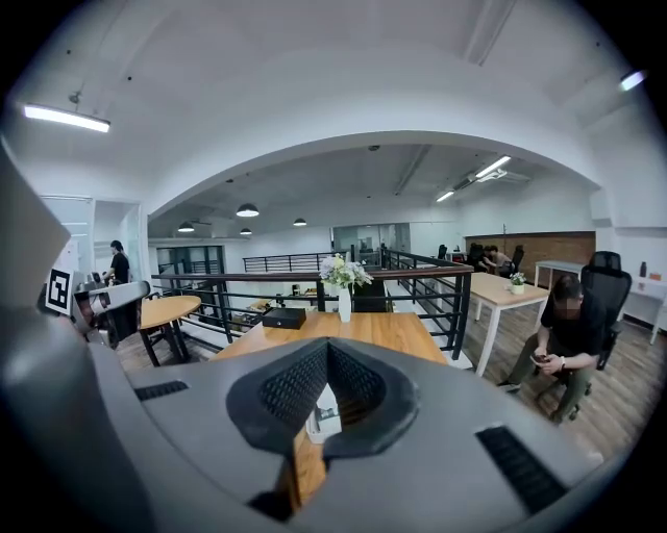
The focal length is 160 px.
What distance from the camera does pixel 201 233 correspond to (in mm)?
4911

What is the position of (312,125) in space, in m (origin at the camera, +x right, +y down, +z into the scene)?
(-0.163, -1.251, 1.159)

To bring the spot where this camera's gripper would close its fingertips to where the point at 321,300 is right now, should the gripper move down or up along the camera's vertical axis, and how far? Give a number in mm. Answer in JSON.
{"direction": "down", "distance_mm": 284}

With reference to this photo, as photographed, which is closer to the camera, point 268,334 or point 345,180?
point 268,334

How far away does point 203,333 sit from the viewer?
1850 mm

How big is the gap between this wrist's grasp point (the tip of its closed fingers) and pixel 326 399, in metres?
0.481

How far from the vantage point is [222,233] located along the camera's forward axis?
18.741ft

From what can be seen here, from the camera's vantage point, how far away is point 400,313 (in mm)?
963

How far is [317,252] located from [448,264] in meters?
5.807

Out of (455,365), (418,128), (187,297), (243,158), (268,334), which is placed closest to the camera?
(268,334)

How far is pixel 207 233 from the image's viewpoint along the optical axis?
5.130 m

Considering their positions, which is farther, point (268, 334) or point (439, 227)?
point (439, 227)

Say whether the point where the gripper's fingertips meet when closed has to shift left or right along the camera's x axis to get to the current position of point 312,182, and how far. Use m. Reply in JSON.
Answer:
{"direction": "left", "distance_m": 0.611}

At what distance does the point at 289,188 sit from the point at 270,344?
5.702 m

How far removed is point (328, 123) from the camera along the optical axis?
3.699 feet

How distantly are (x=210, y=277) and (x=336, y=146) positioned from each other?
2006 mm

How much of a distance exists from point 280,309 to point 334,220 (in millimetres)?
6072

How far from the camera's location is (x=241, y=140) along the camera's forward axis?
4.362 feet

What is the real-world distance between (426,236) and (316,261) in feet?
16.067

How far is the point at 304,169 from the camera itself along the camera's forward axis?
13.674 feet

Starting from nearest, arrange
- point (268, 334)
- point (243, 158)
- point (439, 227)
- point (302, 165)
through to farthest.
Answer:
point (268, 334) < point (243, 158) < point (302, 165) < point (439, 227)

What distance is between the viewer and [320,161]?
151.58 inches

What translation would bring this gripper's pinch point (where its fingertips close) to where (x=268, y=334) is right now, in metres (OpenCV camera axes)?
(-0.340, 0.355, 0.701)

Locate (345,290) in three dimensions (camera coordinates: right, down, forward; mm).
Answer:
(91, 169, 918)

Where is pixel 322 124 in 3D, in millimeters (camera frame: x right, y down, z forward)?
(-67, -1239, 1139)

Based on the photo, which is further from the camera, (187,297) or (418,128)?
(187,297)

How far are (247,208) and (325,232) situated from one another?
3.893 metres
